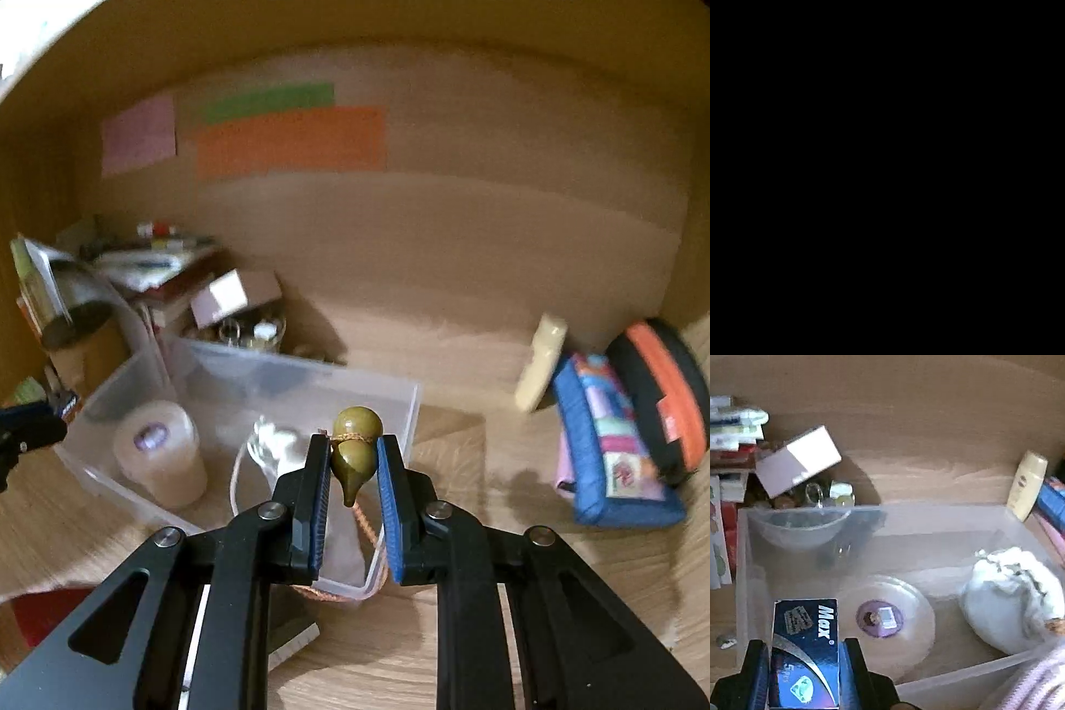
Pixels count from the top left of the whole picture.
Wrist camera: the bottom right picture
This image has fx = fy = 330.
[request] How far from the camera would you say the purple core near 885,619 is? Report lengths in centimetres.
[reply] about 18.5 cm
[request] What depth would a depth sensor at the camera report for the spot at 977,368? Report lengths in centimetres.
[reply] about 35.0 cm
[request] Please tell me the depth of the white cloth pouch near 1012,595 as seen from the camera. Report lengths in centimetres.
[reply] about 22.2 cm
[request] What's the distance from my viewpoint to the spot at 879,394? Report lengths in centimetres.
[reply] about 33.1 cm
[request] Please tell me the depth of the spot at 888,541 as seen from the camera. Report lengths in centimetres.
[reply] about 29.9 cm
